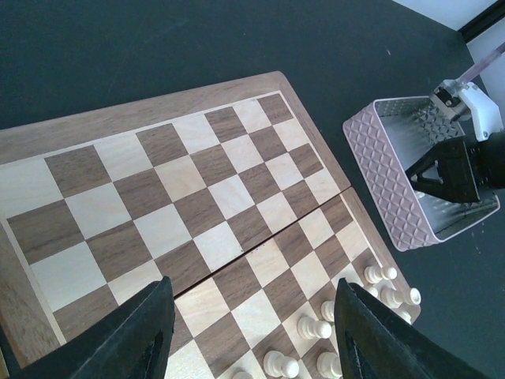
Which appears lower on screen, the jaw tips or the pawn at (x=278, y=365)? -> the pawn at (x=278, y=365)
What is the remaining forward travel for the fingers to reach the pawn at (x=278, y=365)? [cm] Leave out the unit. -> 6.3
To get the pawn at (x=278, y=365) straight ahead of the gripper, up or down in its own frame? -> down
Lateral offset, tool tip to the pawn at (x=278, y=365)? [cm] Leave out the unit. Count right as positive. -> 1.5
